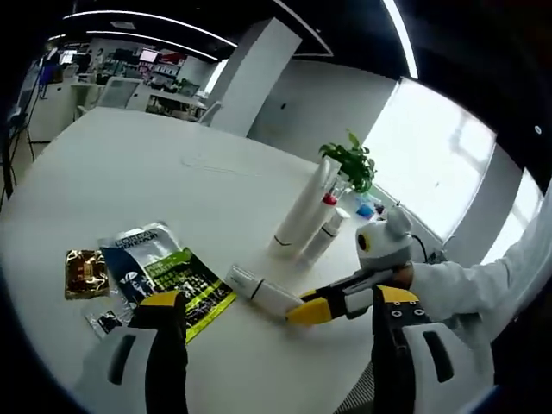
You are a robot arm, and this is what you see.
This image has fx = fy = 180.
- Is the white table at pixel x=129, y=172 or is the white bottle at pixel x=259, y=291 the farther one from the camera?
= white table
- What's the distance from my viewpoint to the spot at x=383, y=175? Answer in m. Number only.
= 2.223
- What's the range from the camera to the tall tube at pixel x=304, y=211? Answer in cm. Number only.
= 26.9
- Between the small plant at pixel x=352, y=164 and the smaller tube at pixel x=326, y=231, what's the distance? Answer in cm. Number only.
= 79.6
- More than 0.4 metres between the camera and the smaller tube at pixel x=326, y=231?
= no
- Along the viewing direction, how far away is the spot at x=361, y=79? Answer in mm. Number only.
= 2269
